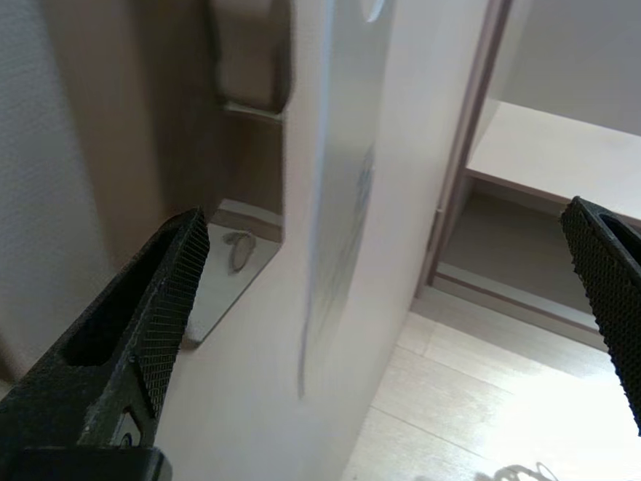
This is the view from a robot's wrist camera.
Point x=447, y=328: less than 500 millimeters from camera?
No.
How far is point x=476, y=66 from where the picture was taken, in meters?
Roughly 0.920 meters from the viewpoint.
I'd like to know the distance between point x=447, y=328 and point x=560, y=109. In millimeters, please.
Around 766 millimeters, point to point.
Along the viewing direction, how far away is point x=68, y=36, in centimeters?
Looks like 10.3 centimeters.
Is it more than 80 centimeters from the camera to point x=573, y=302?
Yes.
